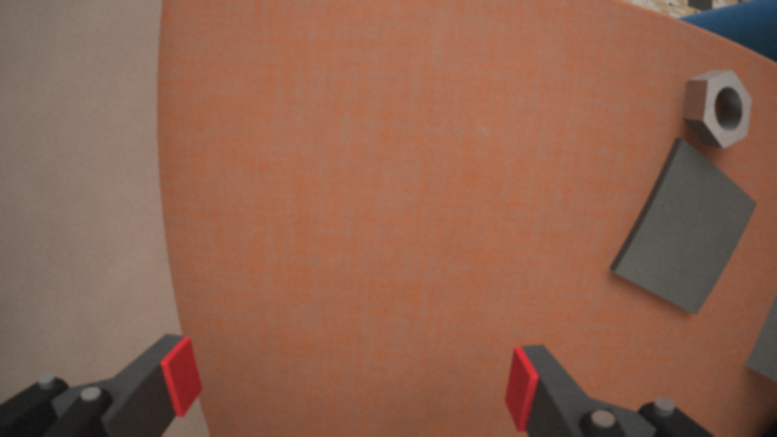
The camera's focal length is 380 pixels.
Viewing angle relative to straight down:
18°
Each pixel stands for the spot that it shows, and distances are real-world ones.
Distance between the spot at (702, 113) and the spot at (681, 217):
4.1 cm
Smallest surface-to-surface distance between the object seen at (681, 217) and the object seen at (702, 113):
0.5 cm
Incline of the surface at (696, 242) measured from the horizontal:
0°
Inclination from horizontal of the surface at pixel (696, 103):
90°
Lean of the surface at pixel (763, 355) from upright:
36°
